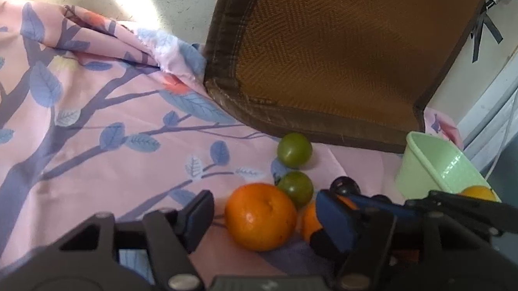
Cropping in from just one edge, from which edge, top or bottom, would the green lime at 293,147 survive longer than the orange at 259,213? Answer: bottom
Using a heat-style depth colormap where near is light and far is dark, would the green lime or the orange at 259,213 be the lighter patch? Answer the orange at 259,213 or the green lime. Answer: the orange
